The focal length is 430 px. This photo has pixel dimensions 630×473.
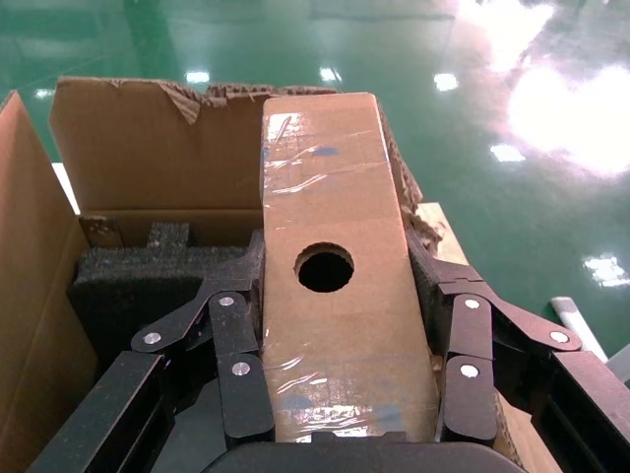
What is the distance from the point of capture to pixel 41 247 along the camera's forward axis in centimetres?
36.8

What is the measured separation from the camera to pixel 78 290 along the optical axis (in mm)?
411

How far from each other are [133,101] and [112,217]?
146 millimetres

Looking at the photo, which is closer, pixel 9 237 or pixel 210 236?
pixel 9 237

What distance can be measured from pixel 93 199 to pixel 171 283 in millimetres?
128

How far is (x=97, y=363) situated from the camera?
19.18 inches

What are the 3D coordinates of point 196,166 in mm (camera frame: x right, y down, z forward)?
(-120, -71, 435)

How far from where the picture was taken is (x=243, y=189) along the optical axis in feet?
1.526

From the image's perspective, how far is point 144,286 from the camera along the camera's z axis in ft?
1.383

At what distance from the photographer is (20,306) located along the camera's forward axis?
0.328 metres

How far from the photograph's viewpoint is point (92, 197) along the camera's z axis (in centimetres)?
44.6

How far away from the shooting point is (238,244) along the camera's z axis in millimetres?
520

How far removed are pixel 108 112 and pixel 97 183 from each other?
0.282 feet

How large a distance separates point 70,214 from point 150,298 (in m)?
0.117

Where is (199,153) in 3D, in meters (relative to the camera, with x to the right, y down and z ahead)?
(-0.114, -0.082, 0.423)

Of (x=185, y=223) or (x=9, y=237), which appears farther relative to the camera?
(x=185, y=223)

